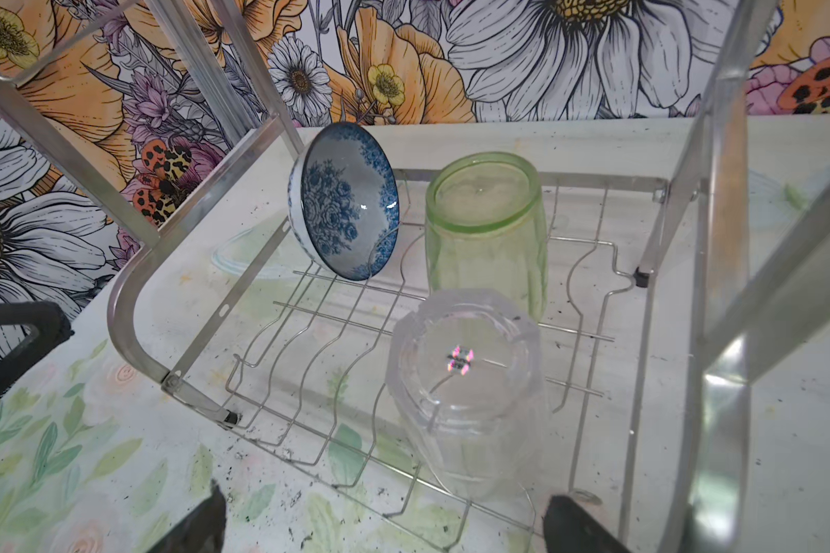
(1) How far does the hand have to reach forward to get level with the blue-and-white bowl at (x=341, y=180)?
Solution: 11.3 inches.
(2) how far should the hand go to the side and up or down to be in front of the blue-and-white bowl
Solution: Left: 1.5 inches / up: 1.9 inches.
(3) Lining up with the dish rack at (x=751, y=316) — what's the left/right and up/down move for the gripper?
Solution: Right: 3.8 inches / up: 1.9 inches.
(4) Estimate the distance from the camera to the dish rack at (x=751, y=316).
Solution: 3.6 inches.
